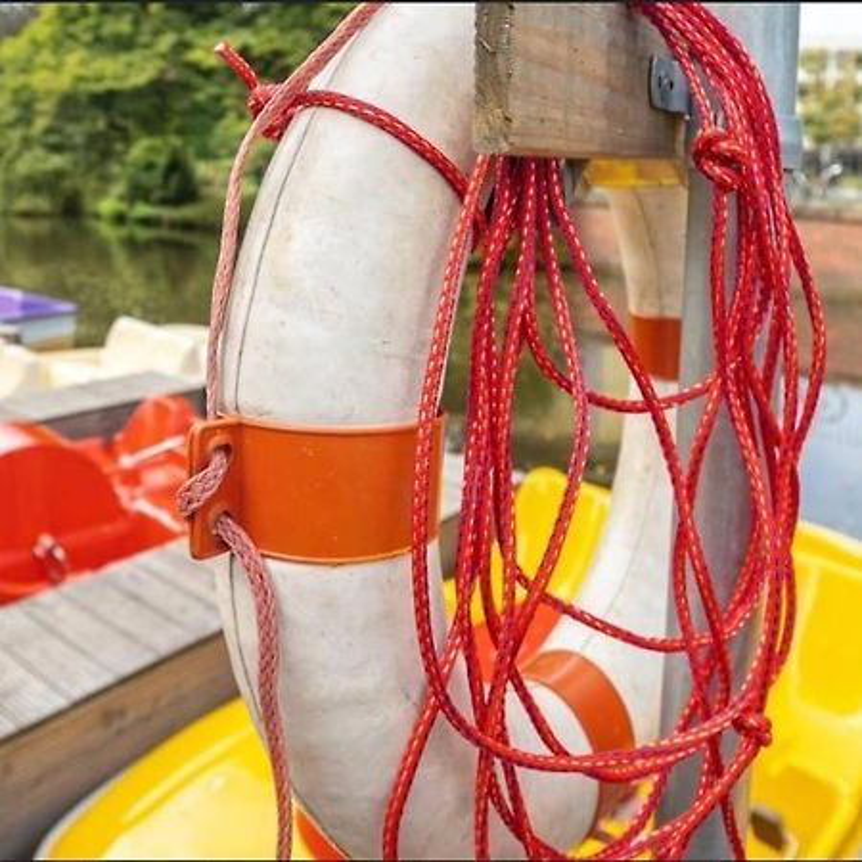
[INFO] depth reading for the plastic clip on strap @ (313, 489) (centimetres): 83.7
